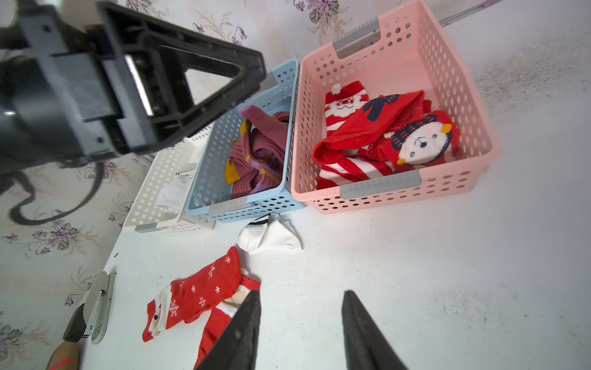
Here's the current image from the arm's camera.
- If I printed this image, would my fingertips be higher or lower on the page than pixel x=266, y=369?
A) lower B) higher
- B
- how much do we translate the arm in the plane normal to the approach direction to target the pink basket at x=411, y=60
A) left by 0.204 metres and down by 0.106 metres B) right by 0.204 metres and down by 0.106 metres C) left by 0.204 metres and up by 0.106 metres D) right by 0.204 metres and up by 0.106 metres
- D
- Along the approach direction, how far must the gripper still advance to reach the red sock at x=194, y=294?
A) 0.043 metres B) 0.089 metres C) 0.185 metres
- C
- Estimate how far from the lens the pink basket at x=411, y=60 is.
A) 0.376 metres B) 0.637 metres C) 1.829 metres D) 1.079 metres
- A
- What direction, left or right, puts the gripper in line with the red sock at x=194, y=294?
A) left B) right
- A
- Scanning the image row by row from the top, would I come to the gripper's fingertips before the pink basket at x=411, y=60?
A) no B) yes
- A
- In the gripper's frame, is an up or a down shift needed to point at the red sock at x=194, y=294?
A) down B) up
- A
